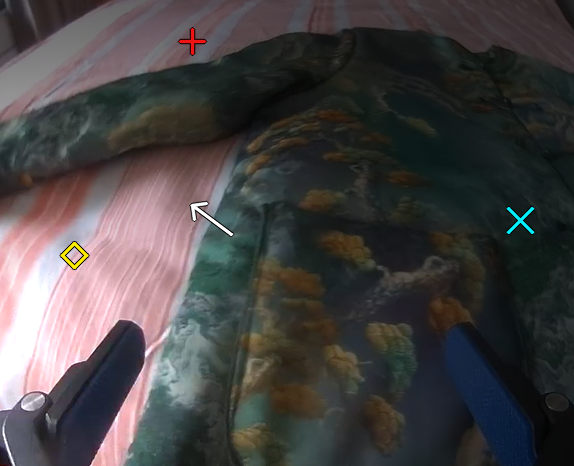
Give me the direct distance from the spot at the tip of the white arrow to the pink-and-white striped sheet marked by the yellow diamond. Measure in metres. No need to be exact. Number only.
0.09
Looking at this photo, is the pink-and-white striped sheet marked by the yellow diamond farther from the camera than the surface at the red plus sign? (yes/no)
no
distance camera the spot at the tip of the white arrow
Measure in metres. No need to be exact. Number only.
0.25
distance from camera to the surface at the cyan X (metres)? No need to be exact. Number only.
0.20
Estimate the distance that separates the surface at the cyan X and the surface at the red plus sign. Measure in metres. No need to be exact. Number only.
0.52
